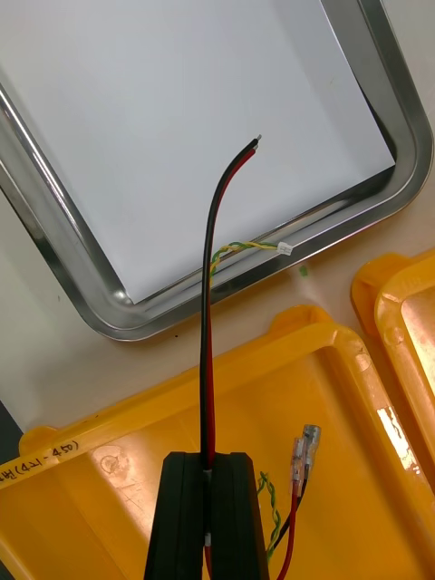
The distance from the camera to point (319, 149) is 0.243 m.
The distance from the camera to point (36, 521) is 0.290 m.
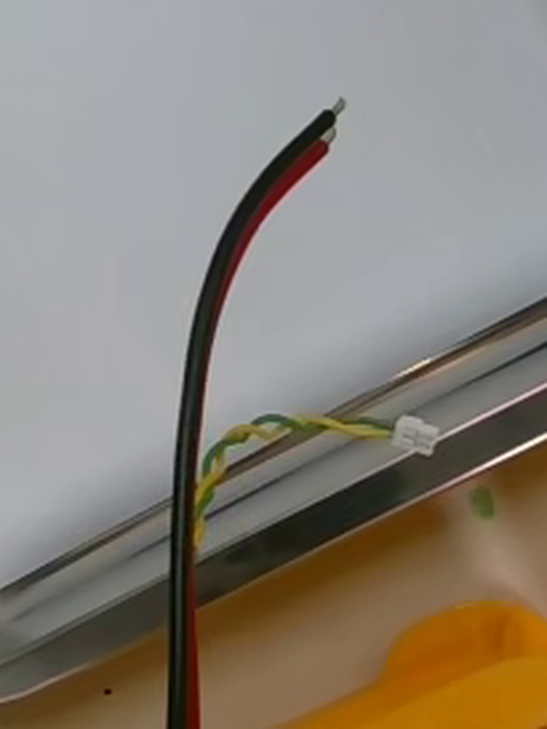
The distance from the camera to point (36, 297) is 0.266 m.
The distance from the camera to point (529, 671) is 0.205 m.
